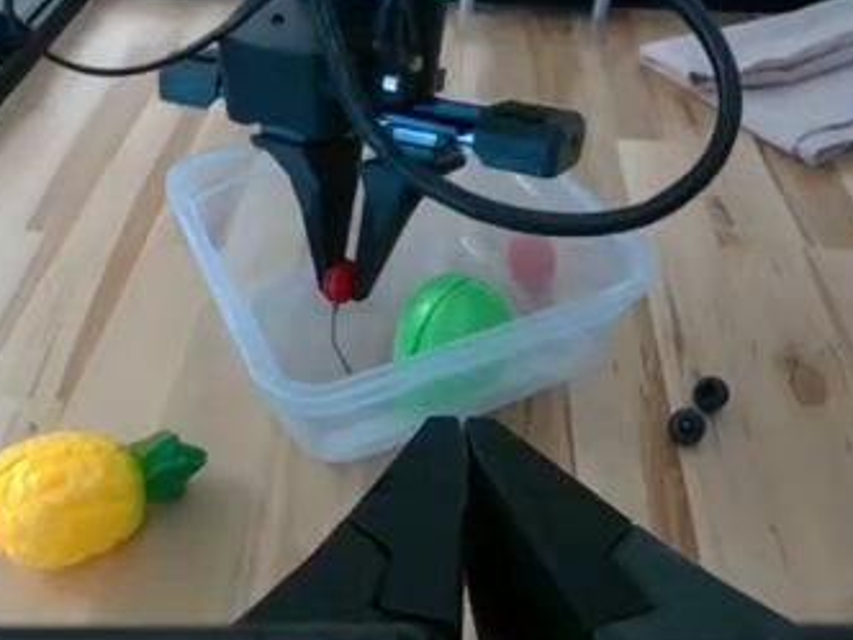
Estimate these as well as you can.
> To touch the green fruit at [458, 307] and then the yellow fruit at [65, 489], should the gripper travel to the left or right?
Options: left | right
left
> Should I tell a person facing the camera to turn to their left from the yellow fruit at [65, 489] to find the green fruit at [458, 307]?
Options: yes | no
yes
